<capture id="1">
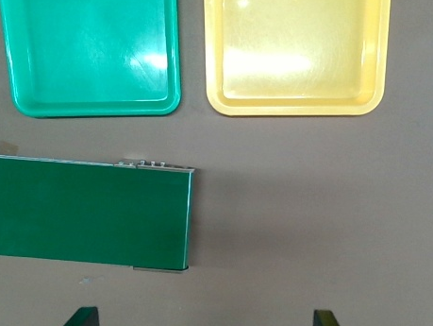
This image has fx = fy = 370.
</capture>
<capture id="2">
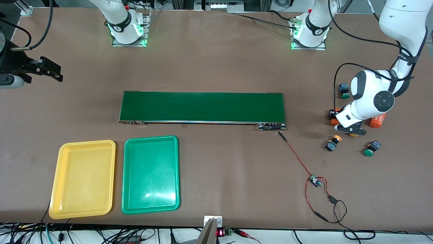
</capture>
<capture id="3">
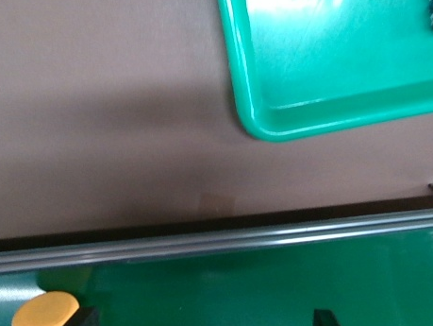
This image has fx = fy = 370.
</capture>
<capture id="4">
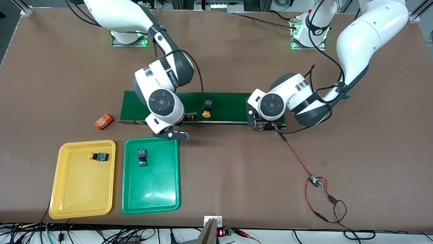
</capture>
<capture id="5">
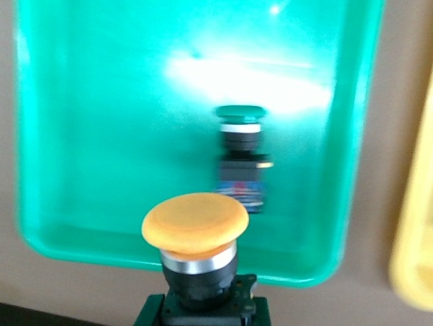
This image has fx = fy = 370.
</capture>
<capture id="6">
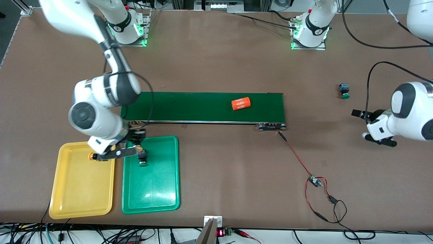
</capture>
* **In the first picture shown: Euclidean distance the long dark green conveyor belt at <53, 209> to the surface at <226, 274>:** 0.294 m
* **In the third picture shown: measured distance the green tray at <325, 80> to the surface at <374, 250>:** 0.132 m
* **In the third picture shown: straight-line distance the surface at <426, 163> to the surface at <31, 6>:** 0.327 m
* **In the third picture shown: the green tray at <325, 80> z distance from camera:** 0.281 m
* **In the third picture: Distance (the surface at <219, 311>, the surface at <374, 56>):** 0.223 m
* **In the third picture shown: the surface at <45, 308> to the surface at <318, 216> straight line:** 0.220 m
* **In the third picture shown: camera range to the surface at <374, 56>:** 0.277 m
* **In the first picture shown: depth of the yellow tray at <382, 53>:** 0.532 m
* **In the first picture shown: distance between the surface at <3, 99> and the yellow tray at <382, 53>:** 0.582 m
